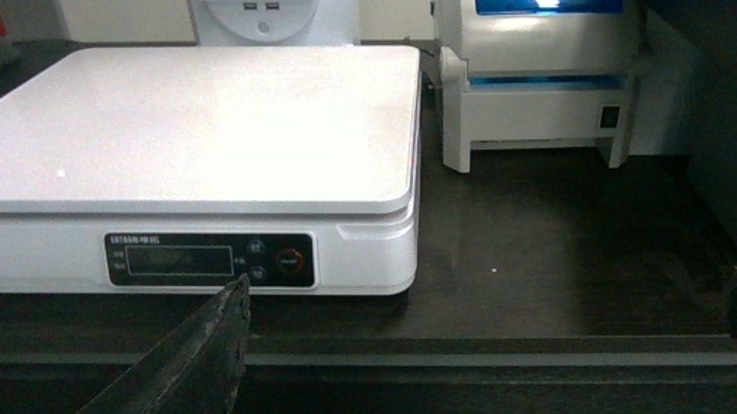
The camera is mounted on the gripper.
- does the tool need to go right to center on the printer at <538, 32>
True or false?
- true
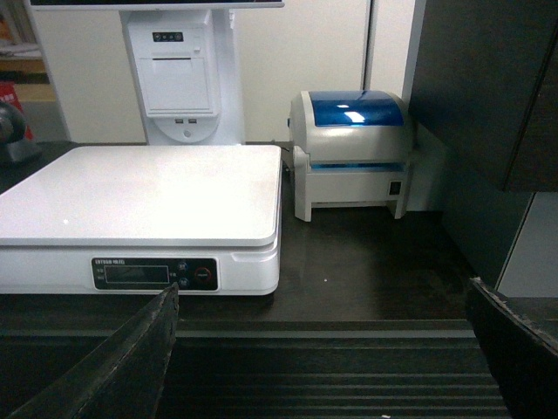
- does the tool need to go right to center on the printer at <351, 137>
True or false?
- true
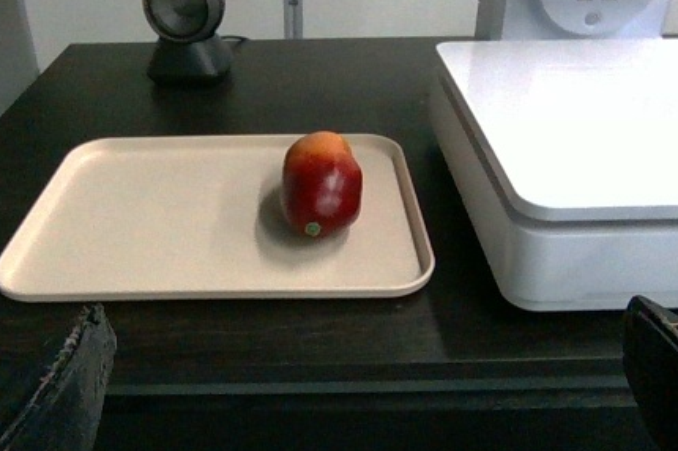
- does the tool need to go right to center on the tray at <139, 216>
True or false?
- false
